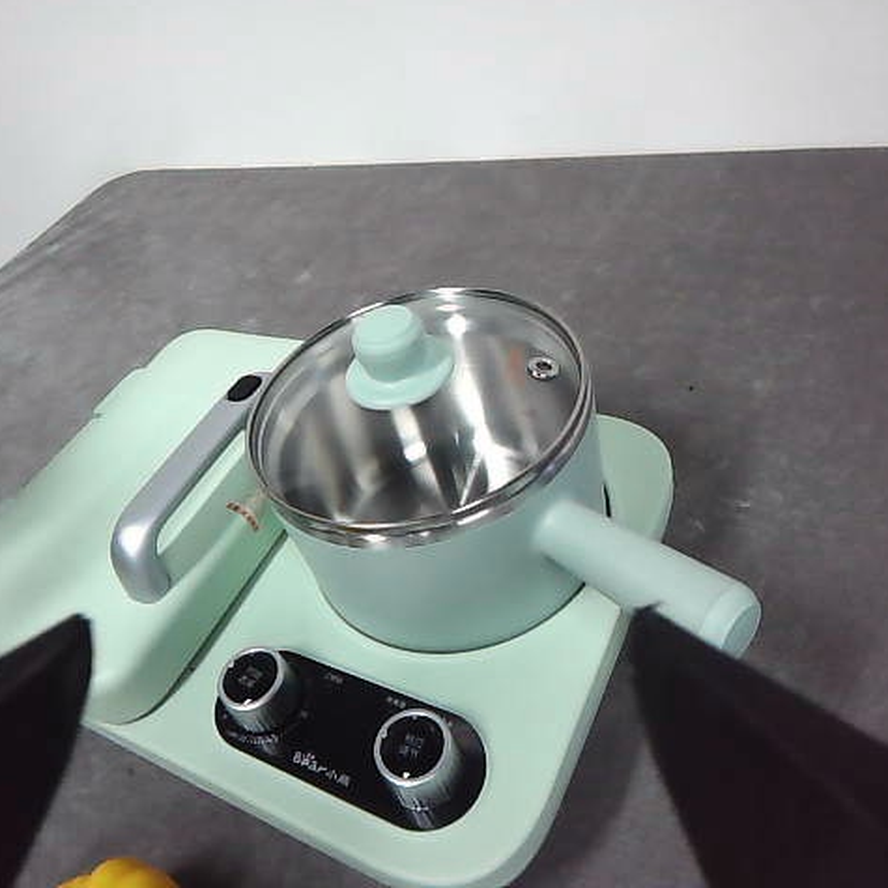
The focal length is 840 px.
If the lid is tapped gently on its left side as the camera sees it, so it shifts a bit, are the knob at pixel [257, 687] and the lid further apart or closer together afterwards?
Further apart.

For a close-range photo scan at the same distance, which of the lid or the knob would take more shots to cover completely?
The lid.

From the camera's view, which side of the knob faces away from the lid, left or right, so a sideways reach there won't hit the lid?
Left.

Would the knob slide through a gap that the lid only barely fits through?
Yes.

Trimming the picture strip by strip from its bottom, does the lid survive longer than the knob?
Yes.

